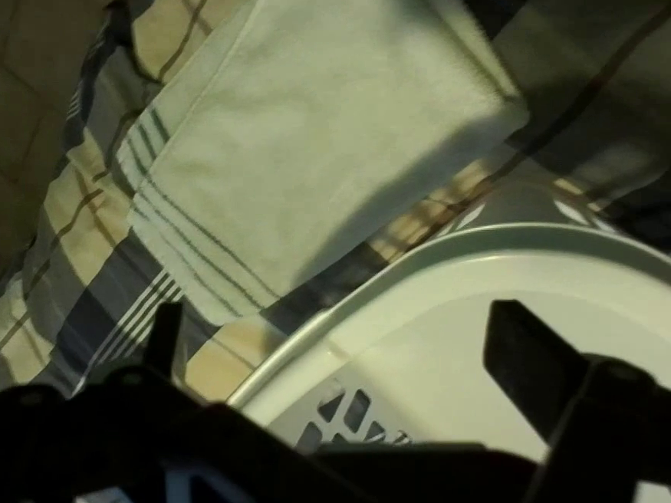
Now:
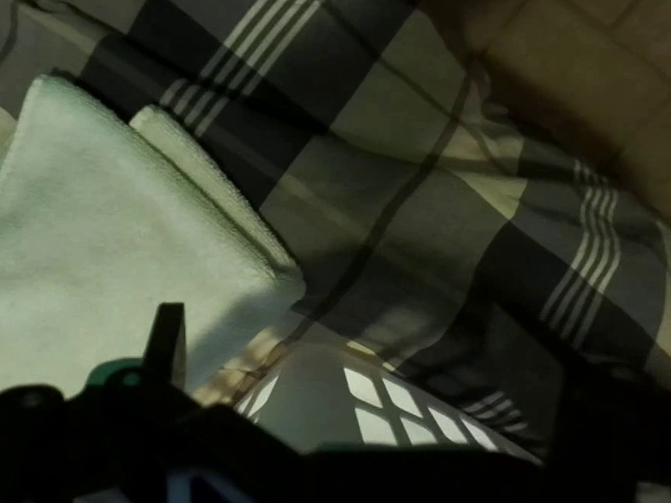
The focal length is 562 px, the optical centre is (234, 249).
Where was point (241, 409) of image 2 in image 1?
[444, 232]
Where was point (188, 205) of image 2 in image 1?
[426, 34]
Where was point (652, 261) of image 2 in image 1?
out of view
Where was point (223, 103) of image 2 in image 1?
out of view
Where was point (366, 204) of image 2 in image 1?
[603, 40]
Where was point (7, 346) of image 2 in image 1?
[245, 163]
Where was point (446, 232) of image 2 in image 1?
out of view
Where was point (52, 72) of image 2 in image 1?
out of view
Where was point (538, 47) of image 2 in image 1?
out of view
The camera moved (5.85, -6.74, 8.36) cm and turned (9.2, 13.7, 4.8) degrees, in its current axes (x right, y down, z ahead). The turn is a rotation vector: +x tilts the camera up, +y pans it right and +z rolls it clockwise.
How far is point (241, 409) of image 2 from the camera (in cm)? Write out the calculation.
Same point in image 1: (444, 232)
Lens distortion: small
Corrected for the turn = (444, 232) rotated by (-9.2, -13.7, -4.8) degrees = (303, 310)
Disparity in y = 310 - 409 = -99 px
Pixels from centre = 310 - 249 = 61 px
Depth = (focal length * move down - pixels from centre * move ahead) / disparity = (562 * (-6.74) - 61 * 8.36) / (-99) = (-3787.88 - 509.96) / (-99) = -4297.84 / (-99) = 43.4 cm
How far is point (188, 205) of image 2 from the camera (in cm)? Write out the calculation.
Same point in image 1: (426, 34)
Lens distortion: small
Corrected for the turn = (426, 34) rotated by (-9.2, -13.7, -4.8) degrees = (266, 131)
Disparity in x = 266 - 188 = 78 px
Pixels from centre = 266 - 234 = 32 px
Depth = (focal length * move right - pixels from centre * move ahead) / disparity = (562 * 5.85 - 32 * 8.36) / 78 = (3287.7 - 267.52) / 78 = 3020.18 / 78 = 38.7 cm
